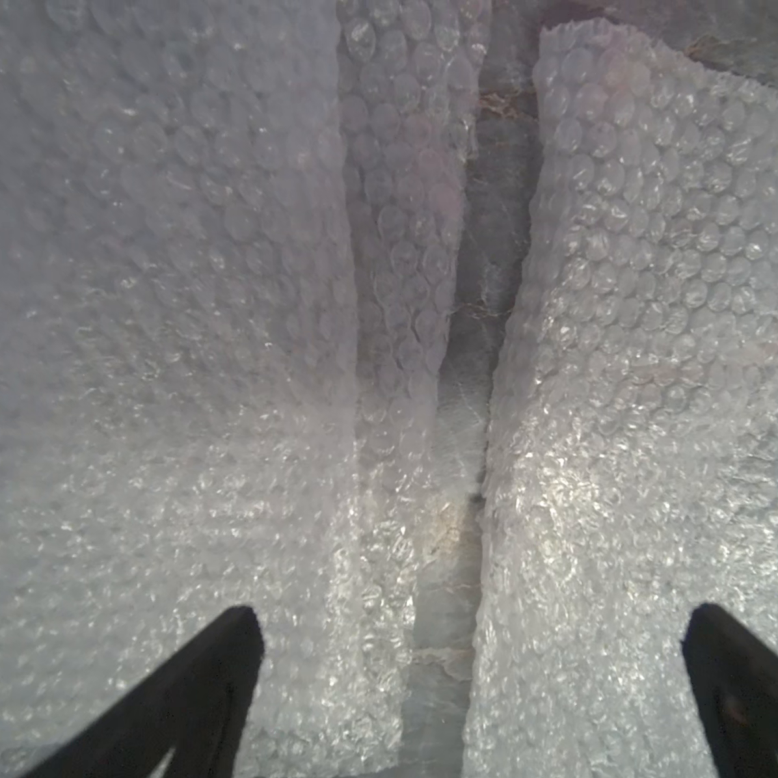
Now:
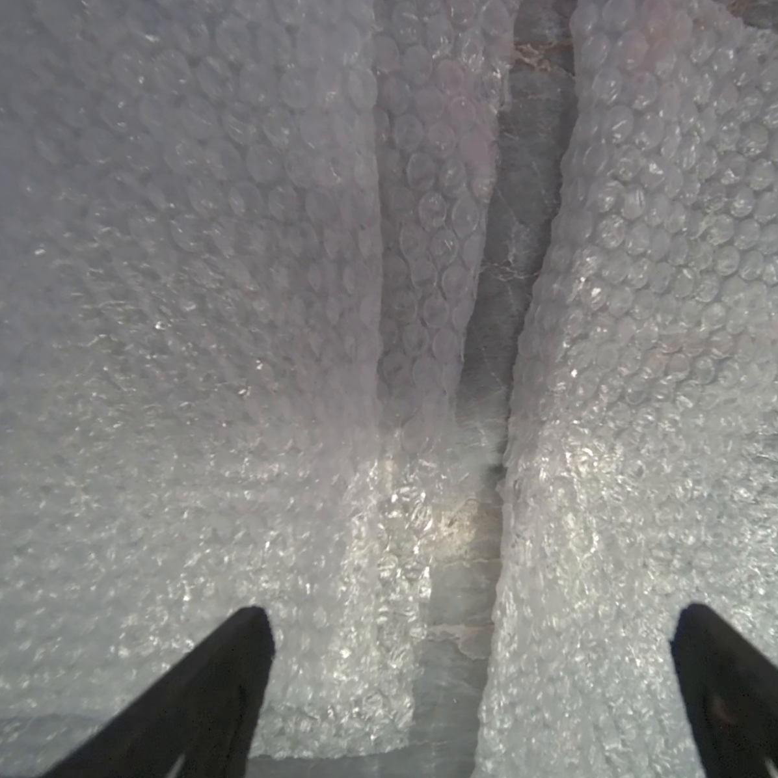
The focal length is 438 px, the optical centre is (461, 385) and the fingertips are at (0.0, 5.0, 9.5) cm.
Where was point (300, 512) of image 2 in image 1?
[285, 547]
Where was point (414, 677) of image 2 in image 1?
[402, 699]
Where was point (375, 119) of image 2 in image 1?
[344, 177]
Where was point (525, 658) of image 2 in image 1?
[506, 681]
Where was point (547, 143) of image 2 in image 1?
[516, 186]
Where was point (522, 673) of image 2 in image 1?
[503, 696]
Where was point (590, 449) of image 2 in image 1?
[565, 478]
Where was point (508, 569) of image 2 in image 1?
[487, 597]
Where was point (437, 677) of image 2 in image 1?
[425, 698]
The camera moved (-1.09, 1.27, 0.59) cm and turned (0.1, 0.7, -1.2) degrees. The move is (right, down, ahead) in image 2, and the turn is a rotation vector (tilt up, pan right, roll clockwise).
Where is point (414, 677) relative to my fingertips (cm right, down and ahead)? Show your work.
Same point in image 1: (402, 699)
Lens distortion: small
Corrected for the turn = (402, 699) rotated by (-0.1, -0.7, 1.2) degrees = (390, 699)
Parallax in x = 390 - 414 = -24 px
Pixels from centre = 390 - 461 = -71 px
Depth = (focal length * move right - pixels from centre * move ahead) / parallax = (438 * (-1.09) - (-71) * 0.59) / (-24) = (-477.42 - (-41.89)) / (-24) = -435.53 / (-24) = 18.1 cm
Right of the camera: about -1.9 cm
Down from the camera: about 11.3 cm
From the fingertips = (right, down, depth) - fingertips = (-1.9, 11.3, 18.1) - (0.0, 5.0, 9.5) = (-1.9, 6.3, 8.6) cm
If I closed now, would that point be between the fingertips? no
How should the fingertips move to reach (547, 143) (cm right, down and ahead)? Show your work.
Same point in image 1: (516, 186)
Lens distortion: small
Corrected for the turn = (516, 186) rotated by (-0.1, -0.7, 1.2) degrees = (515, 188)
Parallax in y = 188 - 143 = 45 px
Pixels from centre = 188 - 385 = -197 px
Depth = (focal length * move down - pixels from centre * move ahead) / parallax = (438 * 1.27 - (-197) * 0.59) / 45 = (556.26 - (-116.23)) / 45 = 672.49 / 45 = 14.9 cm
Right of the camera: about 2.9 cm
Down from the camera: about -7.7 cm
From the fingertips = (right, down, depth) - fingertips = (2.9, -7.7, 14.9) - (0.0, 5.0, 9.5) = (2.9, -12.7, 5.4) cm
If I closed now, would that point be between the fingertips? no
